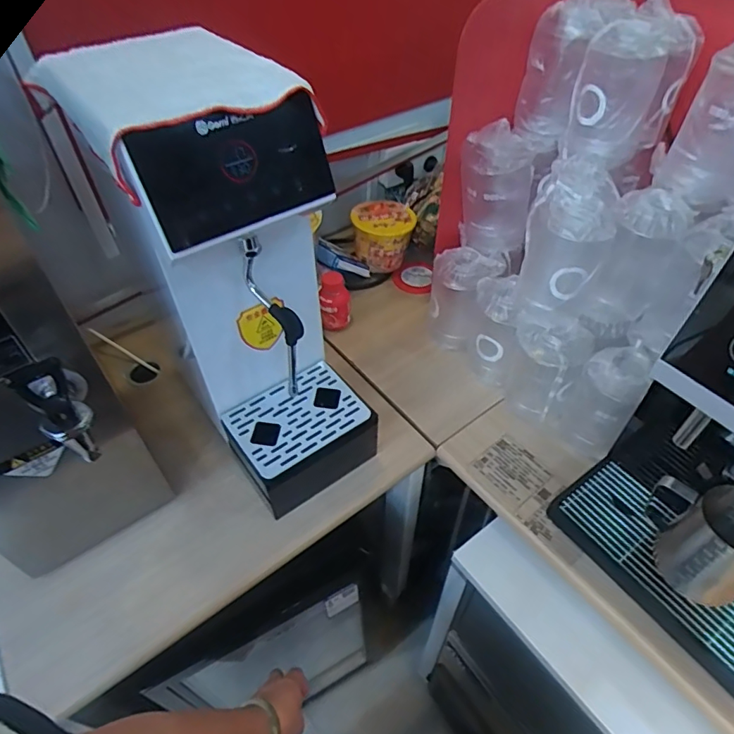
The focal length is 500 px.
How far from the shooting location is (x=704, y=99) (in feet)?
2.045

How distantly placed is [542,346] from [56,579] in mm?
733

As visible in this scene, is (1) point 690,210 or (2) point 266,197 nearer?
(2) point 266,197

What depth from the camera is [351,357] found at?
0.903m

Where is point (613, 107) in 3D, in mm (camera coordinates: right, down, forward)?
(344, -362, 695)

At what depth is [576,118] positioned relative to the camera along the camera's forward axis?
741 millimetres

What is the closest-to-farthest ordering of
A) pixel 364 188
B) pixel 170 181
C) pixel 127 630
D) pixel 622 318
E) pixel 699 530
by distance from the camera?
pixel 170 181 < pixel 699 530 < pixel 127 630 < pixel 622 318 < pixel 364 188

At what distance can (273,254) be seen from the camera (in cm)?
55.8

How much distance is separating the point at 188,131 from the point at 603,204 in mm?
513

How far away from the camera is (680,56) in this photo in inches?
27.80

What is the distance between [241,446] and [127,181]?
363mm

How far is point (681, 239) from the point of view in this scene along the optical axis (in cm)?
62.9

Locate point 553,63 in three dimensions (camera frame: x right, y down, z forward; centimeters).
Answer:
(27.8, -45.3, 74.4)

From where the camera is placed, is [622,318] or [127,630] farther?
[622,318]

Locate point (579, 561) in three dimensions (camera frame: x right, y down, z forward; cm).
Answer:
(27.9, 25.6, 65.4)

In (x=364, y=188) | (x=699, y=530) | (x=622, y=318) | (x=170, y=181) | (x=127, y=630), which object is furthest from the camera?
(x=364, y=188)

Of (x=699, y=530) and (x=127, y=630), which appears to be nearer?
(x=699, y=530)

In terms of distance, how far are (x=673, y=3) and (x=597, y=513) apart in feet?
2.287

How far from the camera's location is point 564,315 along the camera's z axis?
72.8 centimetres

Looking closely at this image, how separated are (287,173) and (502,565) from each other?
1.921ft

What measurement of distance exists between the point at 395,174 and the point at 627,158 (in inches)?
20.68

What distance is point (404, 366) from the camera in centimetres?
90.4

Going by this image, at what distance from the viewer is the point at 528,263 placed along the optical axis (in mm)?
704
